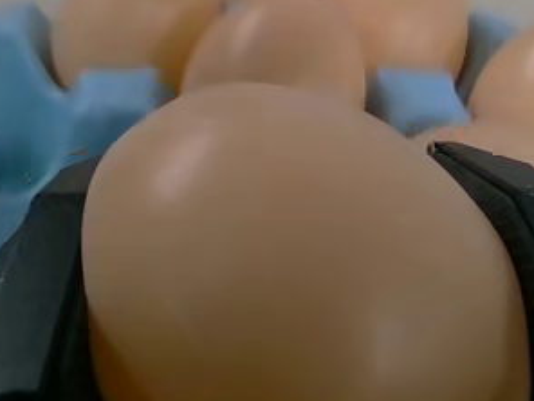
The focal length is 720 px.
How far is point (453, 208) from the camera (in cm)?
7.1
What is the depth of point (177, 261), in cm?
6.5
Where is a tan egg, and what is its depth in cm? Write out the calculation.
Pixel: (307, 324)
Opposite edges: (90, 327), (516, 287)
Apparent size = sqrt((516 - 90)^2 + (327 - 287)^2) = 428 px
Real size ≈ 4.0 cm
Depth = focal length * real size / apparent size = 720 * 4.0 / 428 = 6.7 cm
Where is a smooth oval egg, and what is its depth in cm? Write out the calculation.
Pixel: (280, 37)
Opposite edges: (203, 37), (359, 51)
Apparent size = sqrt((359 - 203)^2 + (51 - 37)^2) = 157 px
Real size ≈ 3.6 cm
Depth = focal length * real size / apparent size = 720 * 3.6 / 157 = 16.5 cm
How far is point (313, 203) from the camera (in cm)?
6.6
